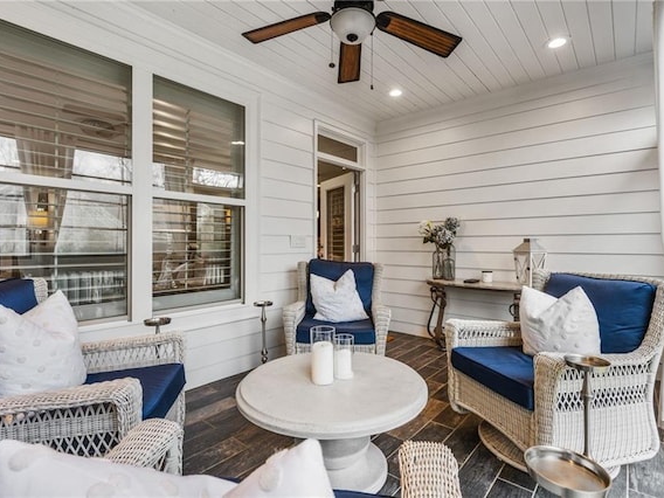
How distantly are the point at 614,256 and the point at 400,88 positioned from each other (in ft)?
8.45

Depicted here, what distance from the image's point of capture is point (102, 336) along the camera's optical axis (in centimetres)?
230

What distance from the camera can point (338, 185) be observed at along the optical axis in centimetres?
500

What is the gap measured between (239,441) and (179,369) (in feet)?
1.87

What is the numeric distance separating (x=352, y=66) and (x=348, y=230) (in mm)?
2457

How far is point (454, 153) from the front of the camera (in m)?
4.00

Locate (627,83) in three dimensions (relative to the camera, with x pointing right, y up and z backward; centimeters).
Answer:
(257, 144, -300)

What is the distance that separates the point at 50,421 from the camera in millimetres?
1260

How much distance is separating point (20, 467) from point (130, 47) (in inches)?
110

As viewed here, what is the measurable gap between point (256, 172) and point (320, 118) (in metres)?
1.14

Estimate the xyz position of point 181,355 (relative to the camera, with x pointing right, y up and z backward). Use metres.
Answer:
(-0.86, -0.61, -1.99)

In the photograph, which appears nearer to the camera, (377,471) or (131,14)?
(377,471)

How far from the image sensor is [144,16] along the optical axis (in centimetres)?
247

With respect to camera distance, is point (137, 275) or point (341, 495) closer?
point (341, 495)

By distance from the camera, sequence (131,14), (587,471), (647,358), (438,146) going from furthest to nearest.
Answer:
(438,146) > (131,14) > (647,358) > (587,471)

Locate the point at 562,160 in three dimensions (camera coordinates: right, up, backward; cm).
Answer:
(223, 85, -332)

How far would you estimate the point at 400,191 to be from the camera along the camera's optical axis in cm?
447

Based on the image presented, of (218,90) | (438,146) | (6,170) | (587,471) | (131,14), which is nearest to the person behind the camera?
(587,471)

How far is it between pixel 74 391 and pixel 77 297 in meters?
1.25

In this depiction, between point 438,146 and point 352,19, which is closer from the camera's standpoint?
point 352,19

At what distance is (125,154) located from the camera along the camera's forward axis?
246 cm

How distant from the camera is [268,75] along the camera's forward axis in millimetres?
3310

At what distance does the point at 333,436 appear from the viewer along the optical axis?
4.08ft
